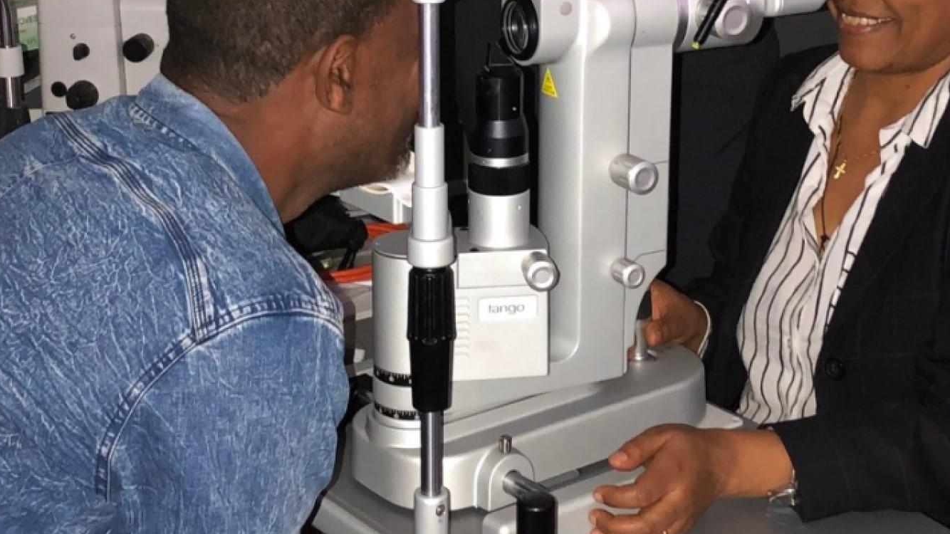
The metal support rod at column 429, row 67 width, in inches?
about 0.5in
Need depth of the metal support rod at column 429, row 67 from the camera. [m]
about 1.816m
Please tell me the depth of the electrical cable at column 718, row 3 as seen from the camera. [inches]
about 75.7in
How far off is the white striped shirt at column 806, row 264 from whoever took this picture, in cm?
about 240.2cm
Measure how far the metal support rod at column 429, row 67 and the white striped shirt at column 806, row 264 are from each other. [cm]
about 70.3cm
